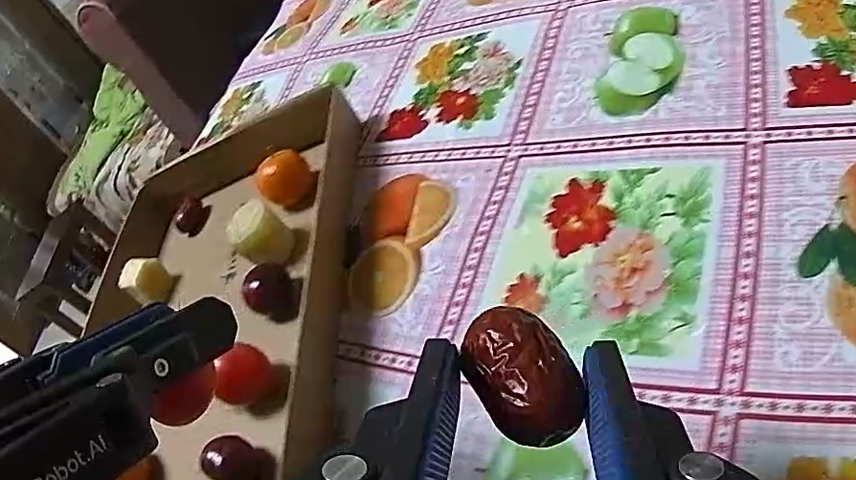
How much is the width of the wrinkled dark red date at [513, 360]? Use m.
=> 0.020 metres
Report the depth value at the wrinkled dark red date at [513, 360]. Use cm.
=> 11.7 centimetres
